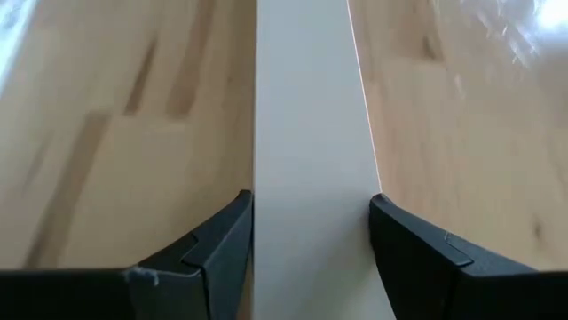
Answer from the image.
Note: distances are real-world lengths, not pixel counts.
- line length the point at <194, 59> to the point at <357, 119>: 7 cm
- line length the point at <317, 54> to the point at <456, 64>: 7 cm
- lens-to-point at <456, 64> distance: 14 cm
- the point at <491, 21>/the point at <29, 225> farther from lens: the point at <491, 21>
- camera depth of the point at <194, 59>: 12 cm
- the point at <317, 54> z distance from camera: 12 cm
